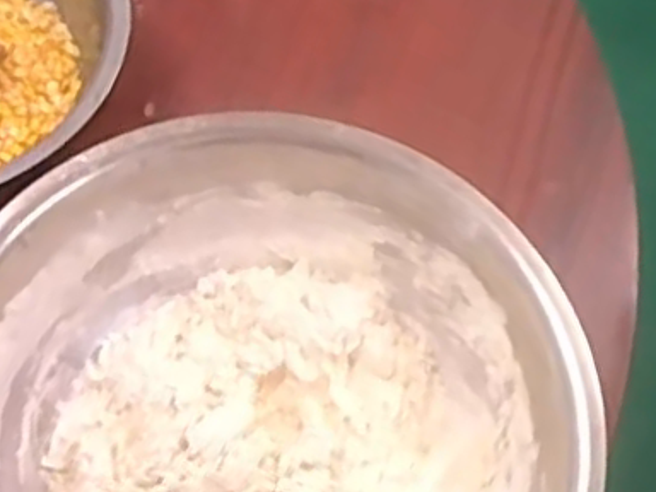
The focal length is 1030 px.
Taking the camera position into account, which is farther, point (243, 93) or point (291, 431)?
point (243, 93)

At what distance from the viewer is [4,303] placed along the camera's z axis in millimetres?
689

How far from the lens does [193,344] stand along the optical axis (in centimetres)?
75.7

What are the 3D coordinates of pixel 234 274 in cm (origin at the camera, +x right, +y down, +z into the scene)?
(-7.0, 2.2, 77.0)

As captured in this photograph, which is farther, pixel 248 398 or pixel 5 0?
pixel 5 0

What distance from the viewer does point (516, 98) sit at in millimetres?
896

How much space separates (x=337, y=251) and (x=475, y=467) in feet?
0.636

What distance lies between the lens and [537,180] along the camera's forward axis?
0.862 metres

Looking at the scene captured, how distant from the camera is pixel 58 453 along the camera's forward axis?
2.363 feet

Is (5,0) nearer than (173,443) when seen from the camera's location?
No

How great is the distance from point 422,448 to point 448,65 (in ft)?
1.153

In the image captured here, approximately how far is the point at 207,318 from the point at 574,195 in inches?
12.79

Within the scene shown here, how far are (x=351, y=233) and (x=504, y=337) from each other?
14.2 centimetres

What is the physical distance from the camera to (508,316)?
0.707 metres

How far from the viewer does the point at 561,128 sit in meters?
0.887

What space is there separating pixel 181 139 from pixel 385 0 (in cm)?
30.6

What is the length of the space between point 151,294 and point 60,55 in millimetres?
237

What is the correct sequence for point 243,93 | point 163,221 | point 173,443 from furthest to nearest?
point 243,93
point 163,221
point 173,443

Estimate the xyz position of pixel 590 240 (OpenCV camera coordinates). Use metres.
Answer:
(0.214, -0.004, 0.840)

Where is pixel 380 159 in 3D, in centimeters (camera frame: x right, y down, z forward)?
(3.6, -6.0, 71.8)

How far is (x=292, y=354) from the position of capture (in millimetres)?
749

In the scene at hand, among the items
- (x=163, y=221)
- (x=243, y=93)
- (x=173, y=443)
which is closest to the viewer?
(x=173, y=443)

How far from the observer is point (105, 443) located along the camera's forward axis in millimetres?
710
